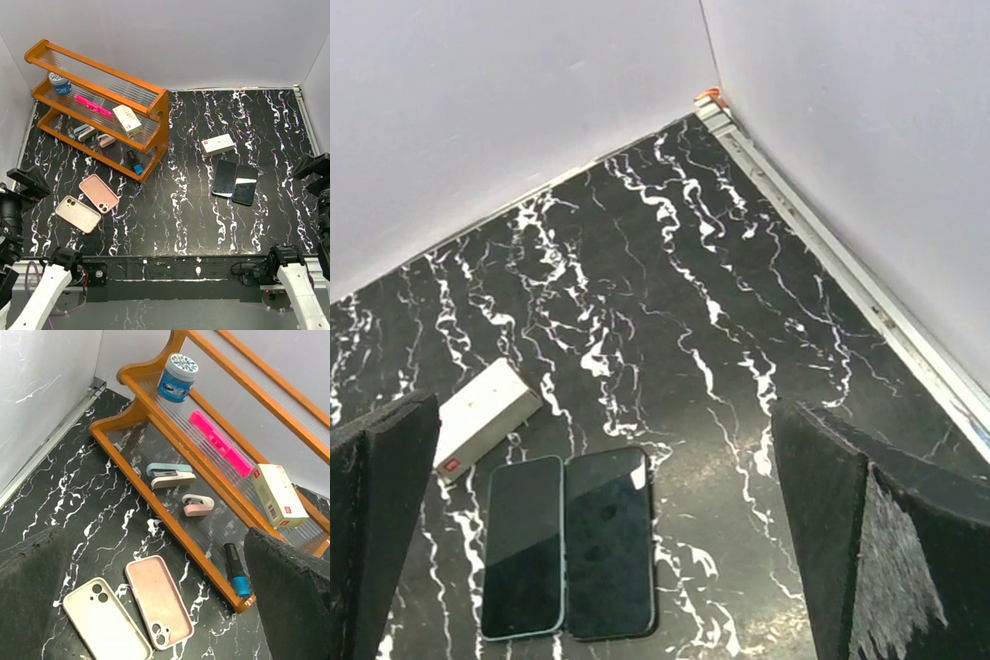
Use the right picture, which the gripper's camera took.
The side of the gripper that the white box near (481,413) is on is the left.
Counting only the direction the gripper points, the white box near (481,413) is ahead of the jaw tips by 0.218 metres.
